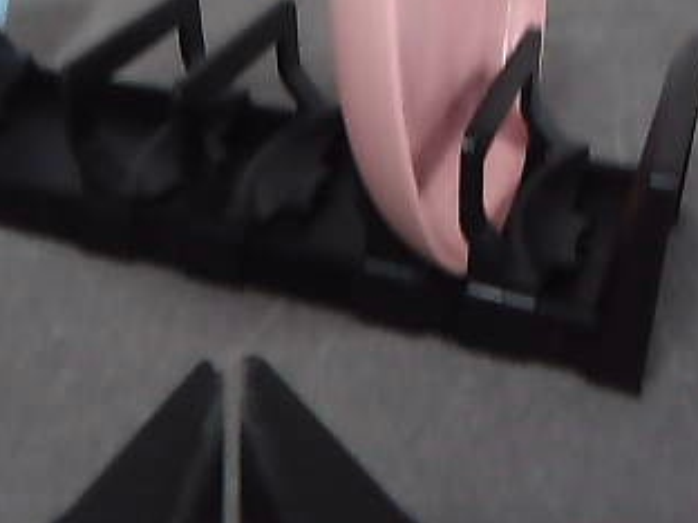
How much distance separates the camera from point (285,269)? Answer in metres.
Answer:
0.370 m
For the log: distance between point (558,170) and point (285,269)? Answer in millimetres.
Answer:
116 mm
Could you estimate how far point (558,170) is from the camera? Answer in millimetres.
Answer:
405 mm
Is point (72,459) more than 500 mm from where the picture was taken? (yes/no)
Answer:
No
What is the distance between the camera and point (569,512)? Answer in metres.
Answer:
0.300 m
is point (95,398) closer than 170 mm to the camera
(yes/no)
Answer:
No
